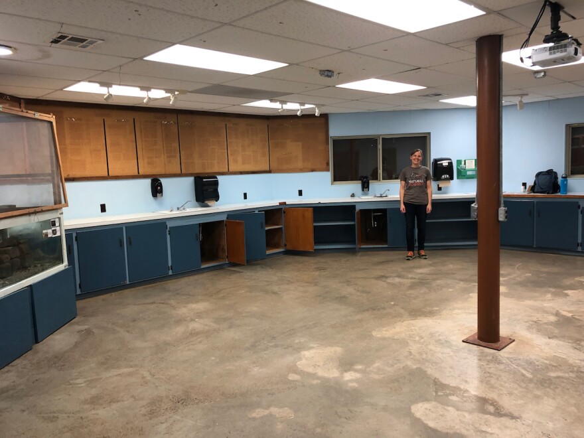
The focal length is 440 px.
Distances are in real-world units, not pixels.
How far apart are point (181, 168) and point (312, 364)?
448 cm

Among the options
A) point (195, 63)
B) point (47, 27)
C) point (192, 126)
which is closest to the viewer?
point (47, 27)

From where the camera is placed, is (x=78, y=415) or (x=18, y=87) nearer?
(x=78, y=415)

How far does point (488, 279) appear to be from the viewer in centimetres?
352

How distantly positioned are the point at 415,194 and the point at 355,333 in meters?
3.31

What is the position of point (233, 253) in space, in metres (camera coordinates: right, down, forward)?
(-0.89, 0.52, 6.66)

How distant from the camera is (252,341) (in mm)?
3834

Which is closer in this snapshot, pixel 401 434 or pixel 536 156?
pixel 401 434

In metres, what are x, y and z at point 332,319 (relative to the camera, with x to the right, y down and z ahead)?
(0.40, 0.98, 4.29)

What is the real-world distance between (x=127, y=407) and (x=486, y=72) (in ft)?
11.4

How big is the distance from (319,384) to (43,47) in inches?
126

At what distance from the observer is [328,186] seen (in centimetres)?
807

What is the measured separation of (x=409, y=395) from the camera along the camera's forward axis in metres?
2.81

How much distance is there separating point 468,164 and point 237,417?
675 cm

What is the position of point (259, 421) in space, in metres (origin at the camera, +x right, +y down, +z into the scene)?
(-0.19, 1.18, 2.59)

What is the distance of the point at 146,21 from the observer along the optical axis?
2.89 m

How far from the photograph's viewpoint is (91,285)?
17.5ft

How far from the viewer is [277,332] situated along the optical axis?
402cm

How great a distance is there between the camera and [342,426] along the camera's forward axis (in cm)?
251

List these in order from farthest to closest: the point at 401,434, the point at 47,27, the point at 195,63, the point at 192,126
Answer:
the point at 192,126 > the point at 195,63 > the point at 47,27 > the point at 401,434

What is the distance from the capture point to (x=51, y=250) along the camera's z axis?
4.38 m

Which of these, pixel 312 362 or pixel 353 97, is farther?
pixel 353 97

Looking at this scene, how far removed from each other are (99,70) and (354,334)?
11.1ft
